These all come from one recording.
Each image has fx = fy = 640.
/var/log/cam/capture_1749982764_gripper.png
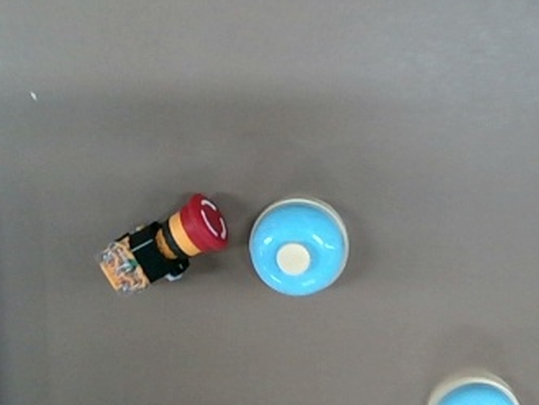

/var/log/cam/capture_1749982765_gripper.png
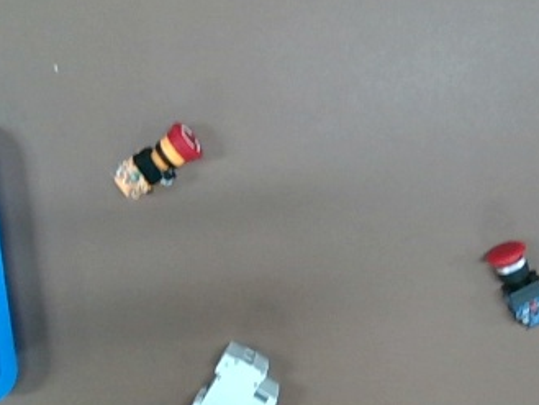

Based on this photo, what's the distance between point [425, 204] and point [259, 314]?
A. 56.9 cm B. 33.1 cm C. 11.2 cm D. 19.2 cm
D
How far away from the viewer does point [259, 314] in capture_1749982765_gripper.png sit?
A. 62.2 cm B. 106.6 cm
A
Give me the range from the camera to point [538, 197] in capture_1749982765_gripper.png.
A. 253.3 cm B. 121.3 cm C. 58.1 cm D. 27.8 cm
C
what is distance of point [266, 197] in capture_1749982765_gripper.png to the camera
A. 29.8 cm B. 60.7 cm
B
